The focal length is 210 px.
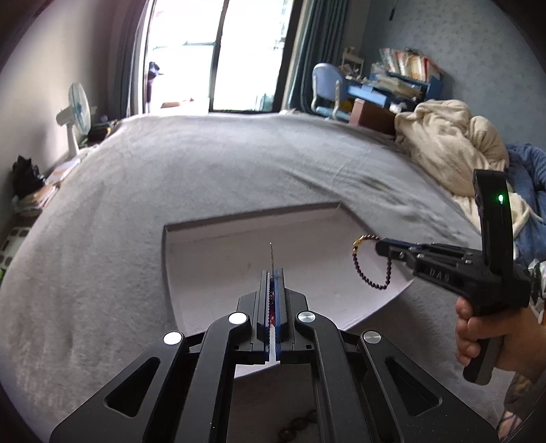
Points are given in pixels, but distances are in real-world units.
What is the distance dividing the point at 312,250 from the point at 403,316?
0.549 ft

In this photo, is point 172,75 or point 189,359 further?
point 172,75

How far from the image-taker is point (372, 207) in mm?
435

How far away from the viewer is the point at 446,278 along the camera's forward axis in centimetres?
11.4

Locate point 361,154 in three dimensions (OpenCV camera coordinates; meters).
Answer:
(0.351, -0.279, 0.748)

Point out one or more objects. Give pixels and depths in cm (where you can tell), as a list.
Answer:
- fan (77, 116)
- shallow tray (218, 256): 26.0 cm
- dark bead bracelet (370, 269)
- bright window (223, 55)
- grey blanket (171, 191): 34.7 cm
- desk (383, 98): 115.9 cm

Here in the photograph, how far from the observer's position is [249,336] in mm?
75

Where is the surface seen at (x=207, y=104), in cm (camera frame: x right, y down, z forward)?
(-80.9, -148.6, 217.8)

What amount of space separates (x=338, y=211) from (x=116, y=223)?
1.229 ft

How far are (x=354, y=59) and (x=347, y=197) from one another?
2.353m

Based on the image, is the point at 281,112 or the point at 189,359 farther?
the point at 281,112

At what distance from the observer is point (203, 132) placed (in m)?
0.618

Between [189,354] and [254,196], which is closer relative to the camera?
[189,354]

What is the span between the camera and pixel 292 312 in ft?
0.289

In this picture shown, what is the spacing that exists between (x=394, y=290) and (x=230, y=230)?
257 millimetres

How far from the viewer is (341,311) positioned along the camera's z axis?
9.08 inches

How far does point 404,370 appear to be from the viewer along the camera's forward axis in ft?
0.152

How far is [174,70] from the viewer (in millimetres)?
1897
